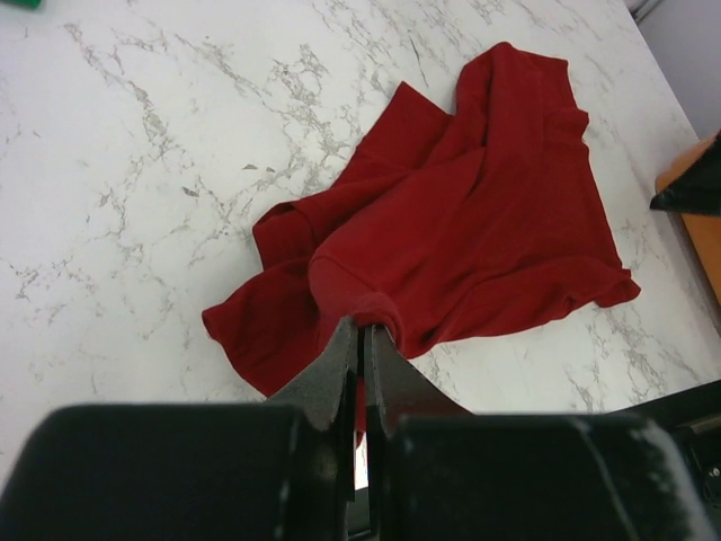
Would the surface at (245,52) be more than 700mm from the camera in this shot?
no

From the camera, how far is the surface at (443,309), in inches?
16.9in

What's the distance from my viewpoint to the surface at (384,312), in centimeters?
14.8cm

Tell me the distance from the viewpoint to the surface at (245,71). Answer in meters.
0.478m

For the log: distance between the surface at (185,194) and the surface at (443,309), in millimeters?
265mm

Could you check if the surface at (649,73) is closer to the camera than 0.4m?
no

